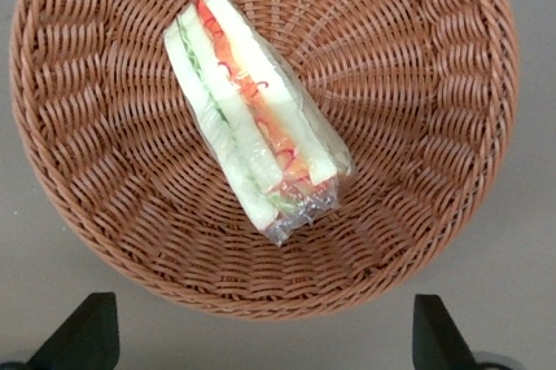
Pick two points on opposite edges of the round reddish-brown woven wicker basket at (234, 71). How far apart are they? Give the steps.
Actual size ≈ 28.8 cm
Opposite edges: (11, 71), (517, 71)
Size in pixels = 517 - 11 = 506 px
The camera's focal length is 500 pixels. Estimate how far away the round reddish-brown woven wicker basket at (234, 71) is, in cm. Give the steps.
Distance from the camera = focal length * actual size / size in pixels = 500 * 28.8 / 506 = 28.5 cm
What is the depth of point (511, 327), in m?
0.385
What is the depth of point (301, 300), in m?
0.317
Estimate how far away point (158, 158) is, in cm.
33.9
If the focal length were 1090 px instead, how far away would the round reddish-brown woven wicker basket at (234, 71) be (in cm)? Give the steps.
Distance from the camera = focal length * actual size / size in pixels = 1090 * 28.8 / 506 = 62.0 cm
